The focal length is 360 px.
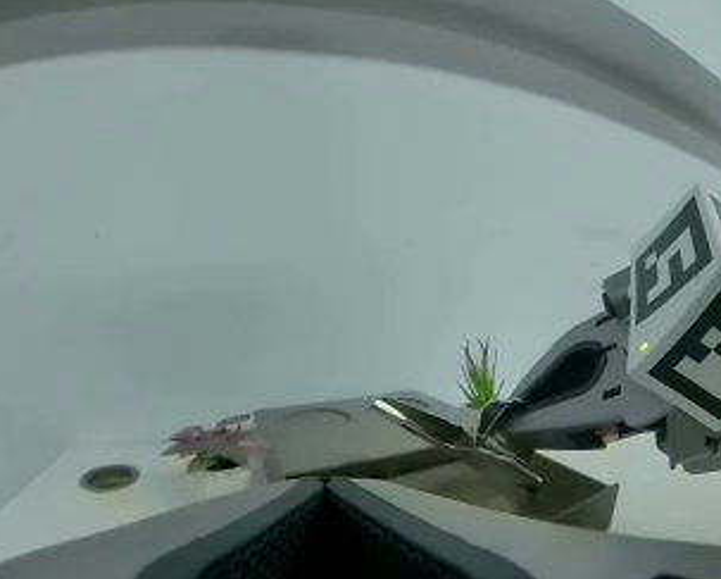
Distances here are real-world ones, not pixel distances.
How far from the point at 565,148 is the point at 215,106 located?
24.61 inches

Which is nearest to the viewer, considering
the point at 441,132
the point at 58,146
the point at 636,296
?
the point at 636,296

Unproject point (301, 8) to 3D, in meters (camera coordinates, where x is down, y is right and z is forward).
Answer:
(-0.447, -0.085, 0.481)

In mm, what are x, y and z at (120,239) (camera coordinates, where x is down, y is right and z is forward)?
(-67, -310, 404)

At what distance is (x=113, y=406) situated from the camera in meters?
0.394

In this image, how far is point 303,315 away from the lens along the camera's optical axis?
0.477 m

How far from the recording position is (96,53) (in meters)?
0.388

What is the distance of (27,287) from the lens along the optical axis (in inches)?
14.20

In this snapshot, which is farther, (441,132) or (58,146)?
(441,132)

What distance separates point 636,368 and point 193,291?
0.449 m

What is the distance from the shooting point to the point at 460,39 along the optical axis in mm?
567

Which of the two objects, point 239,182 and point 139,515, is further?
point 239,182

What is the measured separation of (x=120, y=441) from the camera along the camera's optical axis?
39.6 cm

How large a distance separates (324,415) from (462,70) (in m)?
0.596

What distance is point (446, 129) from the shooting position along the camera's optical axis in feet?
1.804

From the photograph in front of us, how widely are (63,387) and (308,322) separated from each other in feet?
1.141

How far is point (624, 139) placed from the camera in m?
0.700

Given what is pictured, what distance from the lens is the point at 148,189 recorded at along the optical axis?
0.416m

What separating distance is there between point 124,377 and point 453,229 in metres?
0.516

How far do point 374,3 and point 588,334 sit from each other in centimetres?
60.2

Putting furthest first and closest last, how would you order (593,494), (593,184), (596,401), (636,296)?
(593,184)
(593,494)
(596,401)
(636,296)

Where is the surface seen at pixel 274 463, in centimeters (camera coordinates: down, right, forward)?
(15.5, -7.4, 29.3)

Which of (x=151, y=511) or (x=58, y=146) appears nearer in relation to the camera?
(x=151, y=511)
